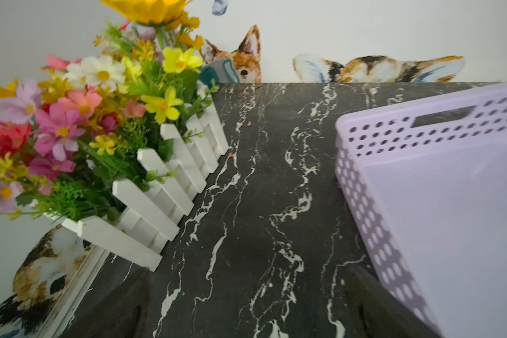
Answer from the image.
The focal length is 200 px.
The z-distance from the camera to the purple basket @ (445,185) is 10 in.
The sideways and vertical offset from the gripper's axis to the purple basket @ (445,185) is 9 in to the right and 2 in down.
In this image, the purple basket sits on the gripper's right.
